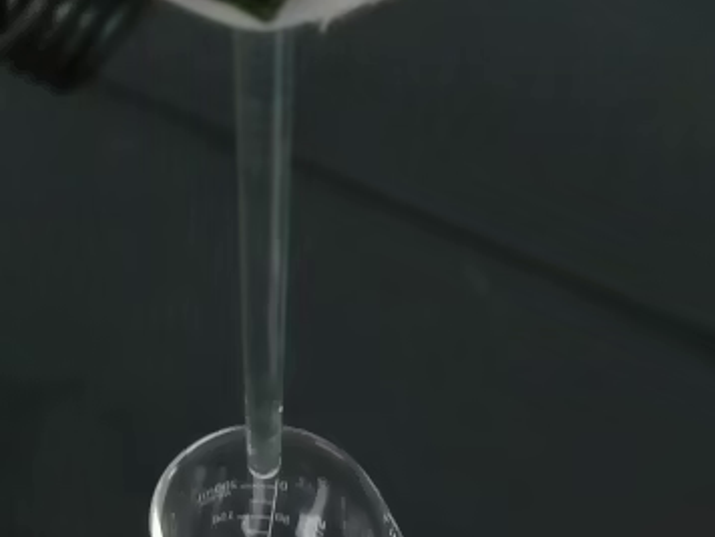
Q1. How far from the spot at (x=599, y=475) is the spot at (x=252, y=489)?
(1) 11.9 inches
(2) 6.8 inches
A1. (2)

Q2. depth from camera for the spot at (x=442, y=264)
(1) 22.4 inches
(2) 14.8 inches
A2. (1)

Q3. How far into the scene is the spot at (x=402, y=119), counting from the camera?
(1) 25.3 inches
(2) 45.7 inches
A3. (1)

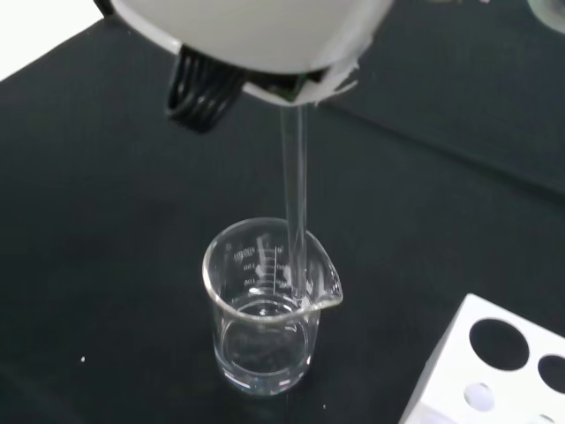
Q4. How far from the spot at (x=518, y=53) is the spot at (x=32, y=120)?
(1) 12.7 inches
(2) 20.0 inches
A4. (2)

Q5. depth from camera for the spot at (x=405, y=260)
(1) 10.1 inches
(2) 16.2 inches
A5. (2)

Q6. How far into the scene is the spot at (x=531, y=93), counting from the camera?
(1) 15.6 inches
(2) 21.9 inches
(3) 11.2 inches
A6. (2)

